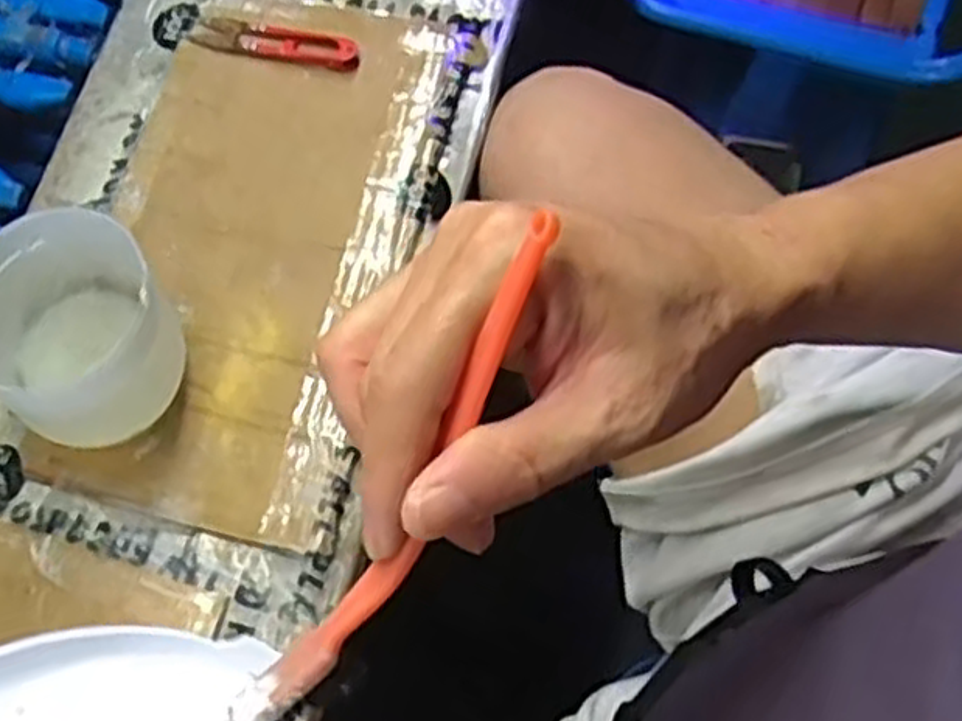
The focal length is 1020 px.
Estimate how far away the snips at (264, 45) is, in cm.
59.3
